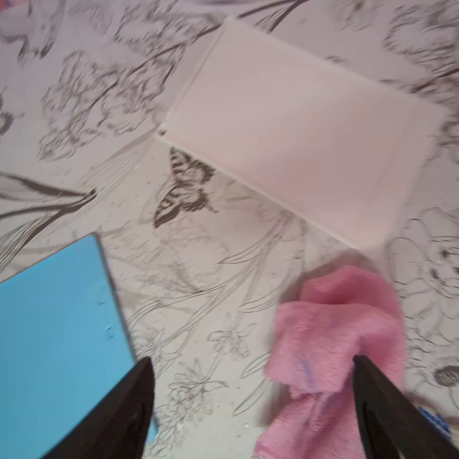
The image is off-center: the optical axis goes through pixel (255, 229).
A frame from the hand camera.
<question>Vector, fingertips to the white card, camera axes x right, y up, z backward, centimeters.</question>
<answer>(4.4, 12.5, -16.5)</answer>
